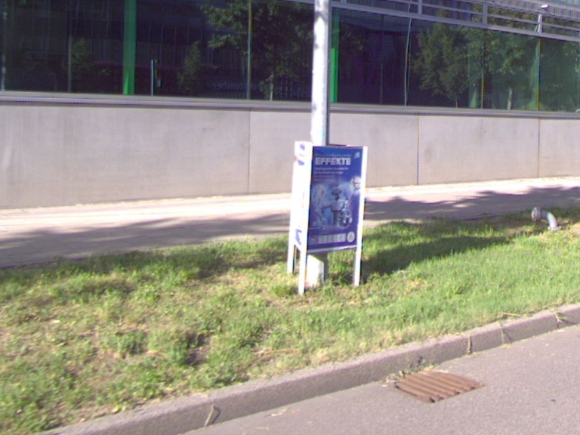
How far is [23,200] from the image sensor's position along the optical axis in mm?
10190

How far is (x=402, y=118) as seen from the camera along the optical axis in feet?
45.2

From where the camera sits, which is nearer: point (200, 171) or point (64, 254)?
point (64, 254)

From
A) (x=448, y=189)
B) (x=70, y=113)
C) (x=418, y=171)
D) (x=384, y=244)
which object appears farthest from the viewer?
(x=418, y=171)

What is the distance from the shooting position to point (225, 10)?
1681cm

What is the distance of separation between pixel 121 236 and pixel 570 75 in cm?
1921

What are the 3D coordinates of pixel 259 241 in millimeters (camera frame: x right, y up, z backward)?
(-303, -234, -8019)

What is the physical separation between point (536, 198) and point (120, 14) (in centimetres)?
702

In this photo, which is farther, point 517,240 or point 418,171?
point 418,171

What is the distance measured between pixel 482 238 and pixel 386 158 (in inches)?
206

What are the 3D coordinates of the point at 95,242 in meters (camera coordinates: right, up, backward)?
(-1.93, -0.23, -7.86)

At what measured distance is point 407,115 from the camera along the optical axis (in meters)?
13.9

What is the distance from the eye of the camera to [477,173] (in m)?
15.1

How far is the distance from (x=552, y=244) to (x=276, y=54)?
1082 centimetres

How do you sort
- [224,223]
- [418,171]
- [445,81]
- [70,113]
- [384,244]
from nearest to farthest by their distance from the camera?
[384,244] < [224,223] < [70,113] < [418,171] < [445,81]

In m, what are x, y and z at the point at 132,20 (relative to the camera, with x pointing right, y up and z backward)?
(-2.24, 2.72, -10.78)

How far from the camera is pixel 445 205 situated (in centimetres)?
1100

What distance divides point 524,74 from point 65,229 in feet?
58.6

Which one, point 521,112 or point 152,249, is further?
point 521,112

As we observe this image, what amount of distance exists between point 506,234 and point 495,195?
3649mm

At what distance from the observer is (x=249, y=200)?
1103cm

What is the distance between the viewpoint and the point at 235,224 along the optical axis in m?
8.93

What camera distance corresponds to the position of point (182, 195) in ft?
37.5
